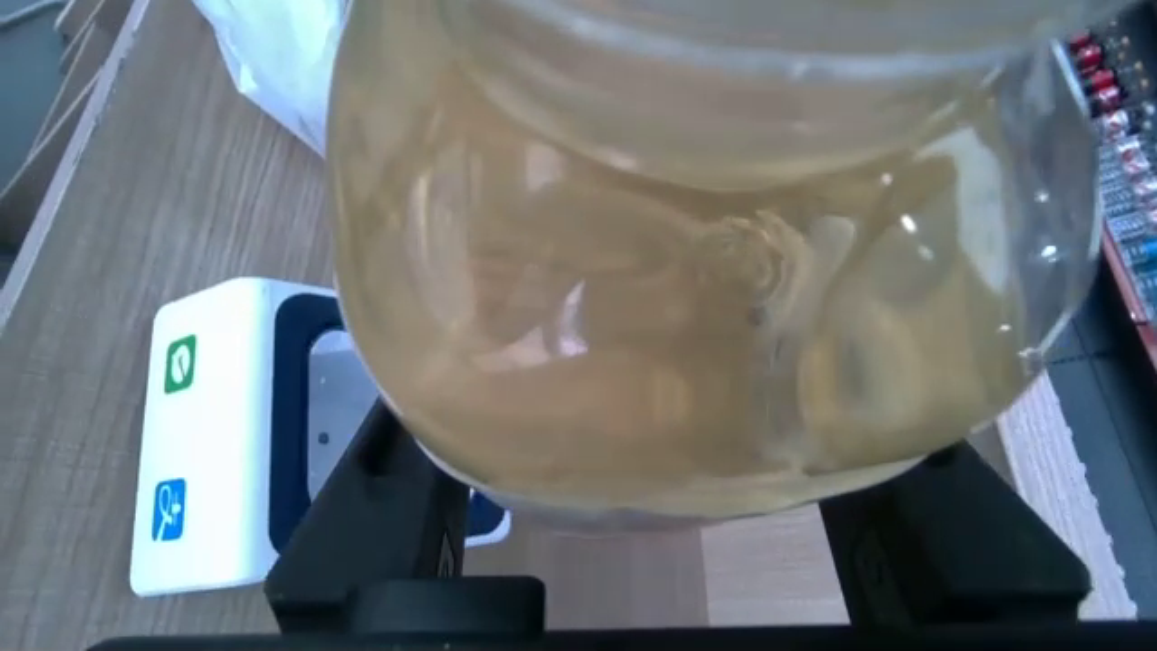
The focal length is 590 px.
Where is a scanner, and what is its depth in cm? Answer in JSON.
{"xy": [226, 443], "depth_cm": 17.6}
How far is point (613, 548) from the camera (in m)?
0.382
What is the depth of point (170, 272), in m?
0.221
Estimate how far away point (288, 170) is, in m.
0.273
